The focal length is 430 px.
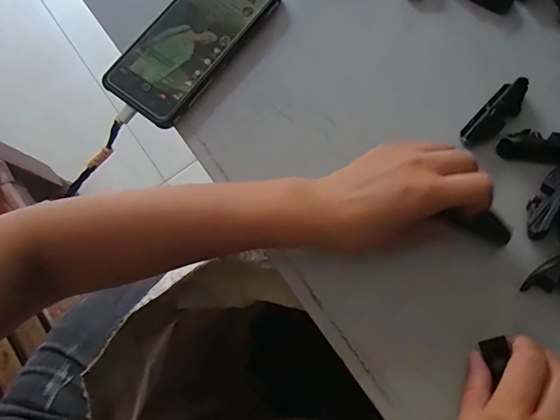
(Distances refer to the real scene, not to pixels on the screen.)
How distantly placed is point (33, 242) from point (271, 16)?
272 millimetres

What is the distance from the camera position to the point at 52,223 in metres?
0.28

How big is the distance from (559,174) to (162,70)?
34.2 cm

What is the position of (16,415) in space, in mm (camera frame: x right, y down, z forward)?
(-263, 206, 468)

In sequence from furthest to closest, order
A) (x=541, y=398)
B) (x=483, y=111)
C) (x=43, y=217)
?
(x=483, y=111) → (x=43, y=217) → (x=541, y=398)

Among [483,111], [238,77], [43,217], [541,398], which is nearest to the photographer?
[541,398]

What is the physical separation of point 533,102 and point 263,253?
0.27 m

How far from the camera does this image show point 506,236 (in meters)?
0.31

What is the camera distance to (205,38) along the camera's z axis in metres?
0.39

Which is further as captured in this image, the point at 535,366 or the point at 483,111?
the point at 483,111

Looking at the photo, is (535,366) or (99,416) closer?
(535,366)

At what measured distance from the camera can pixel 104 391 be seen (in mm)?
367

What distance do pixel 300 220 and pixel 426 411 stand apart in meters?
0.17

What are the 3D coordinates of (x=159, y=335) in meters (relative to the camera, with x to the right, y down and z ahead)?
(-0.100, 0.105, 0.379)

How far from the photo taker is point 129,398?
0.37 meters

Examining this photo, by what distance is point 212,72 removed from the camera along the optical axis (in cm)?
38.5

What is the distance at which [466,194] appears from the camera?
0.905 ft

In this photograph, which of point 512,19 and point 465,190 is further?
point 512,19

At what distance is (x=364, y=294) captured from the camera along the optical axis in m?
0.34

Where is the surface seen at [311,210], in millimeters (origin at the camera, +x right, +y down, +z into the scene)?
(22, 0, 294)

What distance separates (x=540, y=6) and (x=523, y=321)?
27.9cm

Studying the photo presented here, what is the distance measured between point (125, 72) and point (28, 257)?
0.641 ft

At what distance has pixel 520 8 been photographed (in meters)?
0.37
